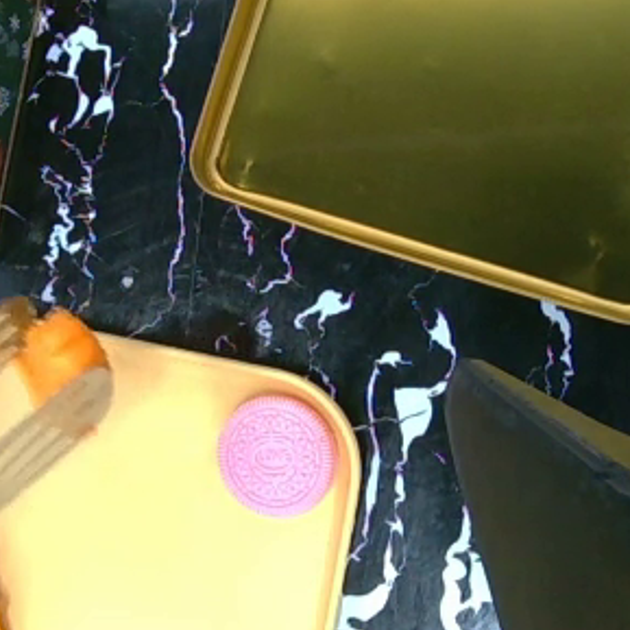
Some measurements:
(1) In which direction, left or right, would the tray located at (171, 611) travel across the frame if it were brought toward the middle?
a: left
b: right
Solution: b
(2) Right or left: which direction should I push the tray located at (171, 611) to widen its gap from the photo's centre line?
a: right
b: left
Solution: b
